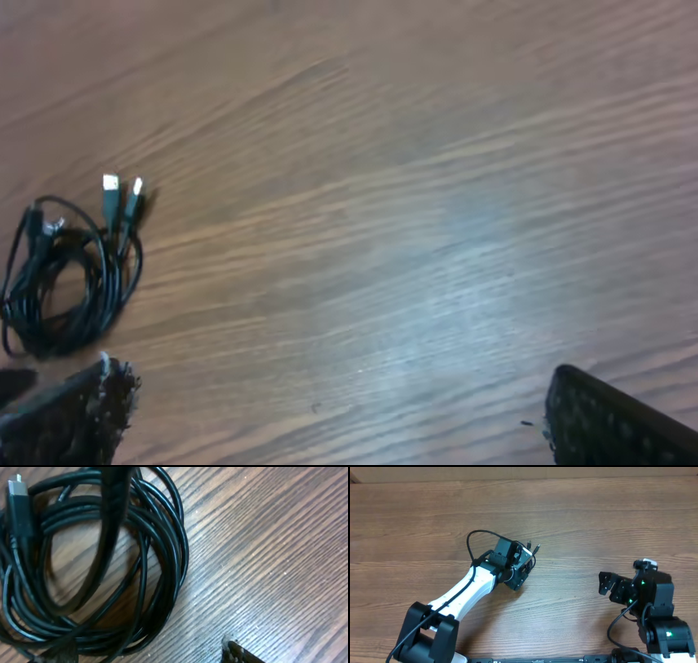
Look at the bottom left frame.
hand-cam up/down offset from the gripper's centerline to the silver-tipped plug located at (16, 489): Up by 0.066m.
the coil located at (159, 545) left-right offset from the gripper axis: Right by 0.005m.
forward distance from fingertips along the gripper's axis to the coil located at (159, 545): 0.055m.
end effector lateral offset to the silver-tipped plug located at (16, 489): Left by 0.072m.
